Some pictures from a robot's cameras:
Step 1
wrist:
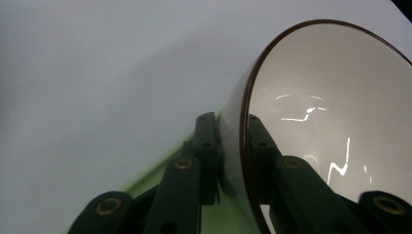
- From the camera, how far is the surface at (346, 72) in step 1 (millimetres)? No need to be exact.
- about 102 millimetres
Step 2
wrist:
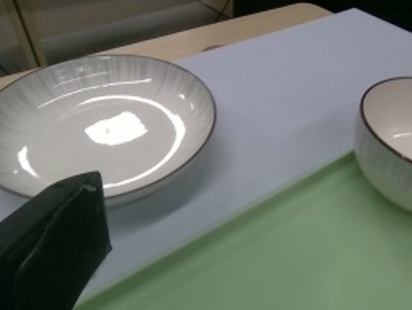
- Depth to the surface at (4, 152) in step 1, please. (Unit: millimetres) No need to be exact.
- about 95 millimetres
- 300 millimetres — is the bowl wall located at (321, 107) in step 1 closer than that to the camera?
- yes
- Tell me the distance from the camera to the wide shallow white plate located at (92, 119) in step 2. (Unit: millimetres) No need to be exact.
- about 314 millimetres
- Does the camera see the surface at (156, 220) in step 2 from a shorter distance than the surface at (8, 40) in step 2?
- yes
